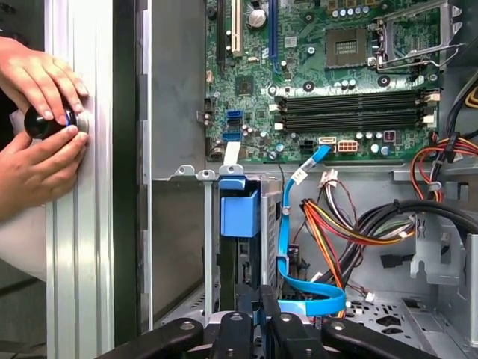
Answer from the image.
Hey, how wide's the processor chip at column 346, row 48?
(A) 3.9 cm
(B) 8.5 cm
A

